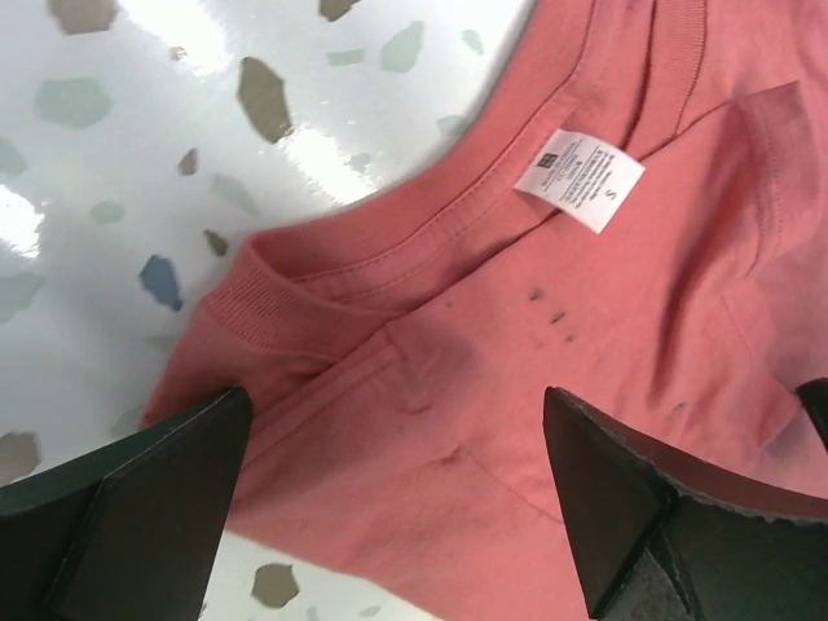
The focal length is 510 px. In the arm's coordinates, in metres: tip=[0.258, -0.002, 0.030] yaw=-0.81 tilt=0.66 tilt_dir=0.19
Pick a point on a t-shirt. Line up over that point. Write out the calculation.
T-shirt: at (395, 333)
Going straight down, the gripper lands at: (379, 379)
Offset right in the picture: about 0.006 m
Offset up in the picture: about 0.015 m
Picture right, in the arm's axes = (cos(yaw), sin(yaw)) = (cos(-0.81), sin(-0.81)) = (0.689, -0.724)
Picture up, in the arm's axes = (-sin(yaw), cos(yaw)) = (0.724, 0.689)
Move = offset right * picture right + offset up * picture up = 0.006 * (0.689, -0.724) + 0.015 * (0.724, 0.689) = (0.015, 0.006) m
Goal = tip + move = (0.258, -0.002) + (0.015, 0.006) = (0.273, 0.004) m
Length of the move = sqrt(0.015^2 + 0.006^2) = 0.016 m
Lined up before moving (within 0.02 m)? 0.016 < 0.02, so yes
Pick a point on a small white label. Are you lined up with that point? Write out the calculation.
Small white label: at (578, 174)
Going straight down, the gripper lands at: (379, 379)
Offset right in the picture: about 0.064 m
Offset up in the picture: about 0.064 m
Picture right, in the arm's axes = (cos(yaw), sin(yaw)) = (cos(-0.81), sin(-0.81)) = (0.689, -0.724)
Picture up, in the arm's axes = (-sin(yaw), cos(yaw)) = (0.724, 0.689)
Move = offset right * picture right + offset up * picture up = 0.064 * (0.689, -0.724) + 0.064 * (0.724, 0.689) = (0.090, -0.002) m
Goal = tip + move = (0.258, -0.002) + (0.090, -0.002) = (0.348, -0.004) m
Length of the move = sqrt(0.090^2 + (-0.002)^2) = 0.090 m
Lined up (within 0.02 m)? 0.090 >= 0.02, so no
